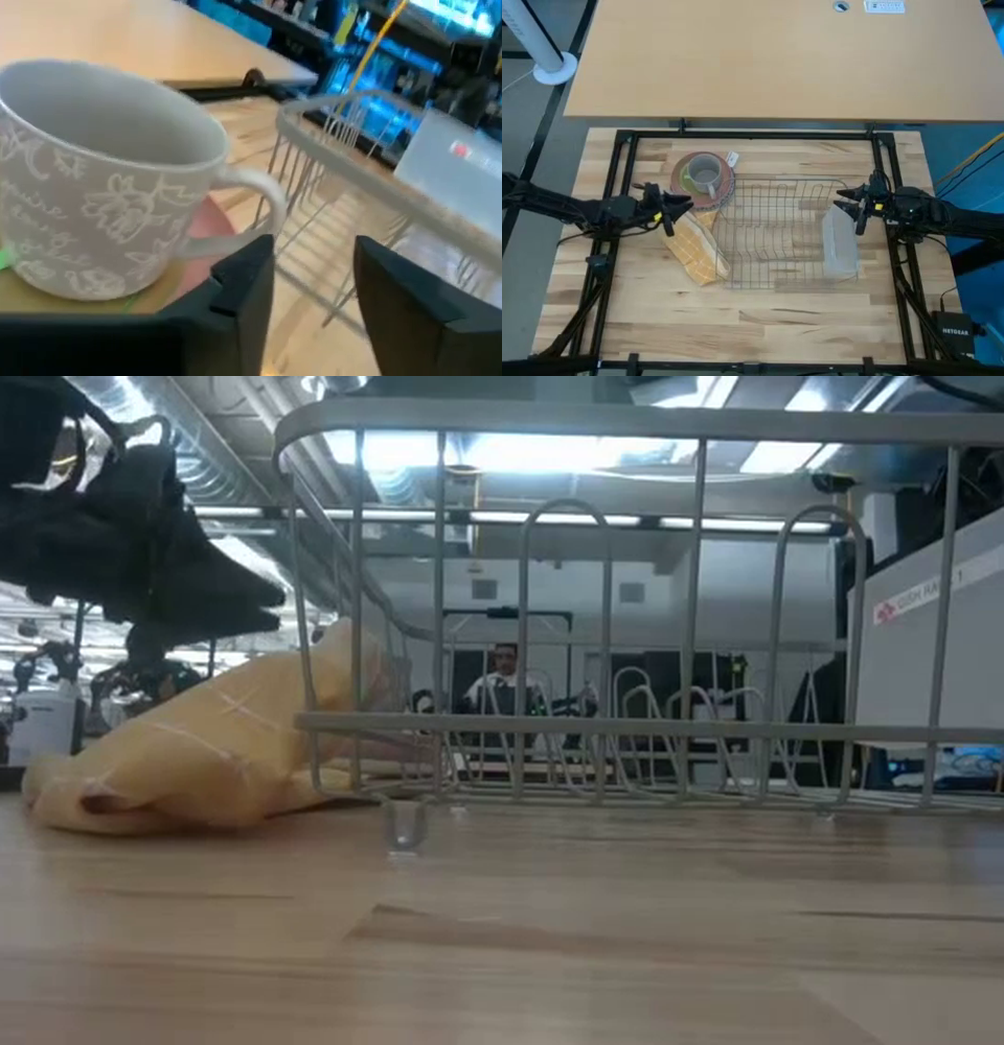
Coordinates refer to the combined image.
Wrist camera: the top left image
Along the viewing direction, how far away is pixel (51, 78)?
Its depth is about 18.4 cm.
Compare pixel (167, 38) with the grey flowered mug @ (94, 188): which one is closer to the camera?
The grey flowered mug @ (94, 188) is nearer.
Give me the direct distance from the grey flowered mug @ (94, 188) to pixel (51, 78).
Best guess: 8.7 cm.
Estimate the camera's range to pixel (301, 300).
28.7 cm.
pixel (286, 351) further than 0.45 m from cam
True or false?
false
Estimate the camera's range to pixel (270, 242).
Estimated at 9.7 cm.
